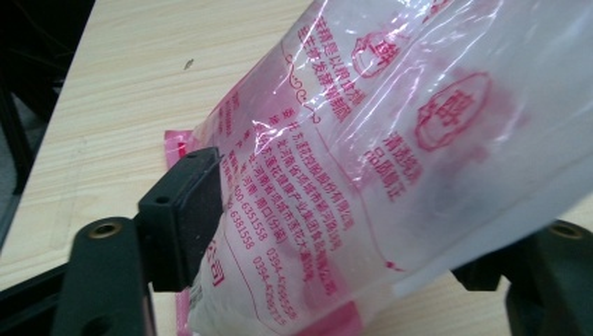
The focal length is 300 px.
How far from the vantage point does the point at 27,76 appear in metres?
1.071

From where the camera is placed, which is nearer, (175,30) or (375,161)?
(375,161)

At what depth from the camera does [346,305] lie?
0.071 metres

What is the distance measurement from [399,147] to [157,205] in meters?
0.057

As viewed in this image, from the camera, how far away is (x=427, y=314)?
134mm

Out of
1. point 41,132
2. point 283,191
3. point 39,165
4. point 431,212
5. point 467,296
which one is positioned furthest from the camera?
point 41,132

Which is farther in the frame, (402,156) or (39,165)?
(39,165)

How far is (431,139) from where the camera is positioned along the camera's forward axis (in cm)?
6.1

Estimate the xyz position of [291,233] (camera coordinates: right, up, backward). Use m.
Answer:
(-0.001, -0.017, -0.080)

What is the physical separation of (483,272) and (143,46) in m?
0.324

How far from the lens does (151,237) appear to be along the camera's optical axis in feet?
0.242

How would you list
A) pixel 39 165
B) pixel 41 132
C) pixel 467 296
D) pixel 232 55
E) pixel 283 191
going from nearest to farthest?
pixel 283 191 < pixel 467 296 < pixel 39 165 < pixel 232 55 < pixel 41 132

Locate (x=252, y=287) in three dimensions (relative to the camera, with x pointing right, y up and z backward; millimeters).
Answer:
(-13, -34, -86)

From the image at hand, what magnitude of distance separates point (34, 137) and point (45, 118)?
9.0 centimetres

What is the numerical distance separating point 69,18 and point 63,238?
1.311 meters

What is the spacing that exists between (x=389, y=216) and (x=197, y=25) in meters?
0.312

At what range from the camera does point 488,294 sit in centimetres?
13.6

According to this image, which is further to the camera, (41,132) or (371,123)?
(41,132)

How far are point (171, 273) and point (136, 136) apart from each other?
174 mm

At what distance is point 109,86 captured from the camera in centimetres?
25.7

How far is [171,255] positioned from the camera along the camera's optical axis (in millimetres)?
74

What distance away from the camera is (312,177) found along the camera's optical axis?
77 mm

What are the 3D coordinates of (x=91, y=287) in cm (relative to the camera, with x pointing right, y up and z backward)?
(-3.8, -2.2, -5.5)
